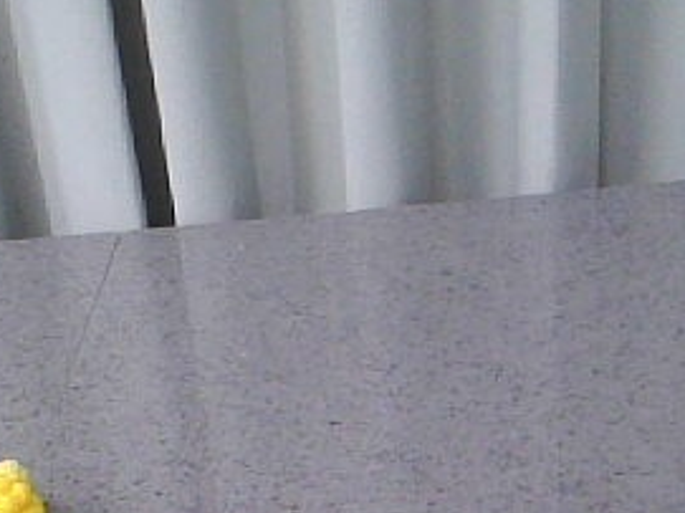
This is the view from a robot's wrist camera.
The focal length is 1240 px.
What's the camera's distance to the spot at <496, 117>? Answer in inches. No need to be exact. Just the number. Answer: 32
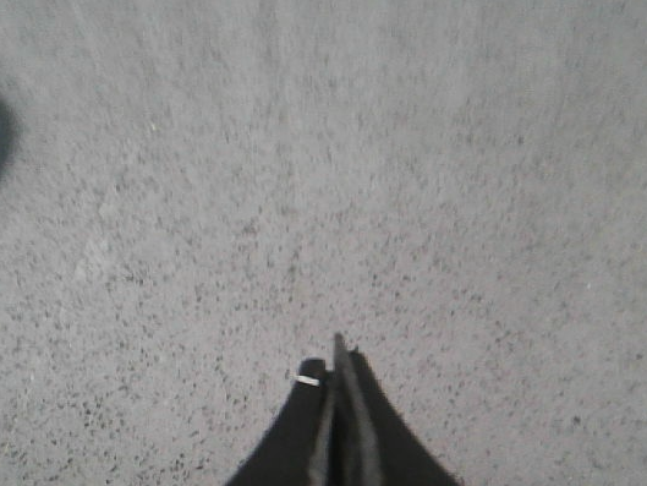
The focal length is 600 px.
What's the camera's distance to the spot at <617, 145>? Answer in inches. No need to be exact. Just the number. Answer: 14
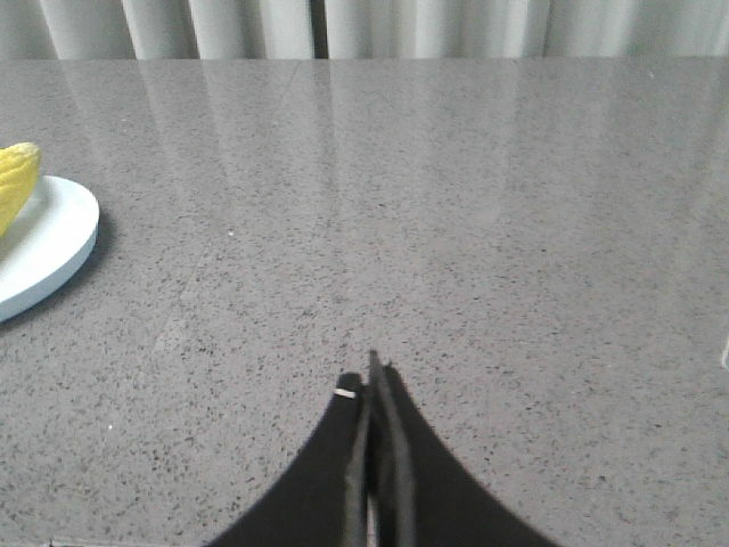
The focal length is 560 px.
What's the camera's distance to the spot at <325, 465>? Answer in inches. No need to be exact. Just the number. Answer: 3
